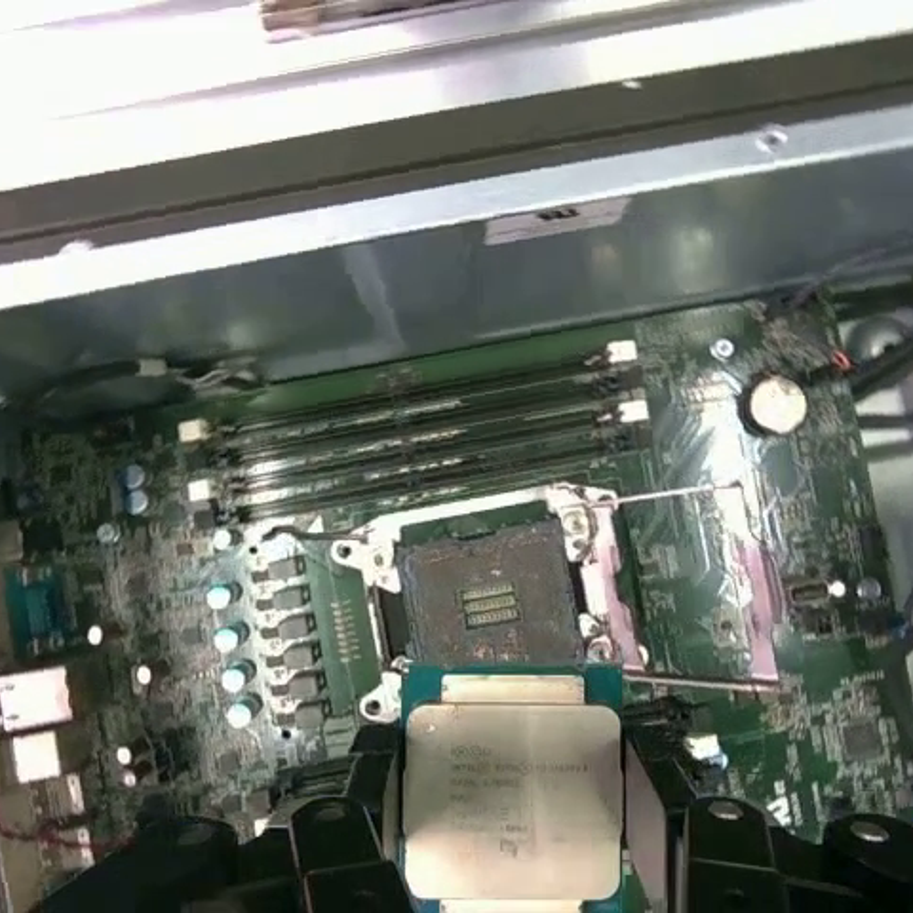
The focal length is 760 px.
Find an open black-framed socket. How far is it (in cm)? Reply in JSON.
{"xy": [489, 605], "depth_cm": 26.6}
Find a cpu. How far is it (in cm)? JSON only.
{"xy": [510, 792], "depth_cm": 14.5}
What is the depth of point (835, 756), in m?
0.27
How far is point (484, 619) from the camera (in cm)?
26.6
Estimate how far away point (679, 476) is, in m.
0.27
